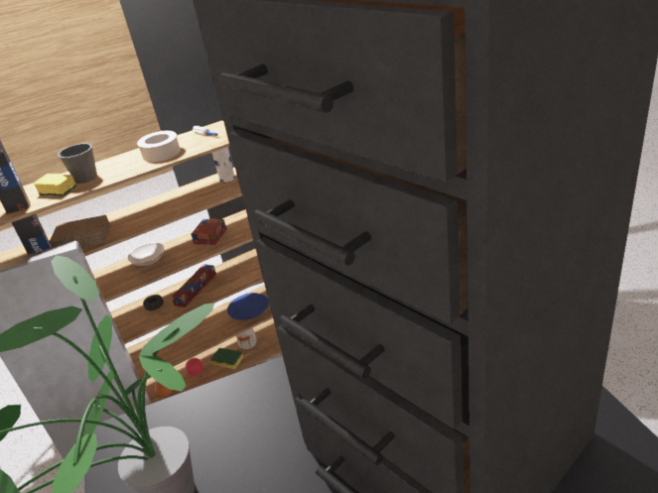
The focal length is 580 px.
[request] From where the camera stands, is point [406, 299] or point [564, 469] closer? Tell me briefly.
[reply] That's point [406, 299].
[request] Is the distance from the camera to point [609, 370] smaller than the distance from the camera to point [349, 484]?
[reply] nope
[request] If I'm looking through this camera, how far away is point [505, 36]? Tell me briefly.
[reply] Somewhere near 31.6 cm.
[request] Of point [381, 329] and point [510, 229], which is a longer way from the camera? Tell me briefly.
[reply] Point [381, 329] is farther.
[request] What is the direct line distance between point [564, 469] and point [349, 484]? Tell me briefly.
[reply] Somewhere around 26.3 cm.
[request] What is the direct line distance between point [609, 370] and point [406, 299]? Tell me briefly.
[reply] roughly 179.1 cm
